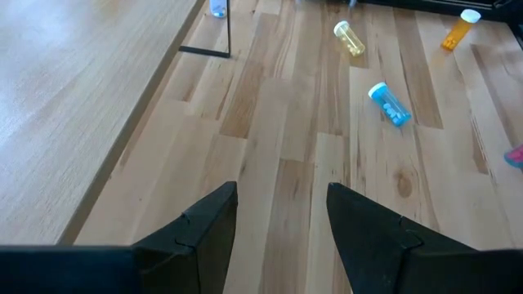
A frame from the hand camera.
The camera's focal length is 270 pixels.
with the yellow bottle @ (344,33) as reference, is the blue bottle @ (382,96) up or down in the image
Answer:
down
would moving the gripper left put more distance between it and the blue bottle @ (382,96)?
Answer:
yes
Left or right: in which direction does the yellow bottle @ (344,33) need to move to be horizontally centred, with the camera kept still?
Answer:
left
Say the robot moves its gripper 400mm forward in the direction it's pointing. Would the fingertips end up short of where they'd be level with the blue bottle @ (382,96)?
Answer:
no
